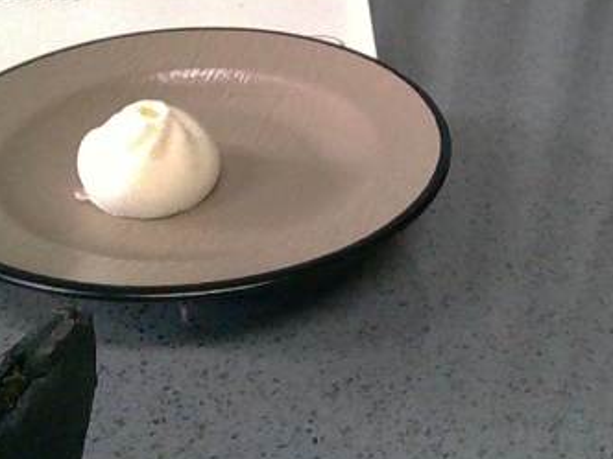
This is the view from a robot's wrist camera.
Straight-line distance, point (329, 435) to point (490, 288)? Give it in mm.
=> Roughly 102 mm.
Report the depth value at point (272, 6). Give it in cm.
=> Around 60 cm.
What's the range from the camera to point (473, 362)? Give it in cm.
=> Its depth is about 27 cm.
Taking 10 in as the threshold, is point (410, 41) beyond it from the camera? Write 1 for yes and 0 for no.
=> 1
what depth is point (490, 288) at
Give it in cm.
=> It's roughly 31 cm from the lens.
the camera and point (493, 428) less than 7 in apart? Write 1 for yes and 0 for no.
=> 0
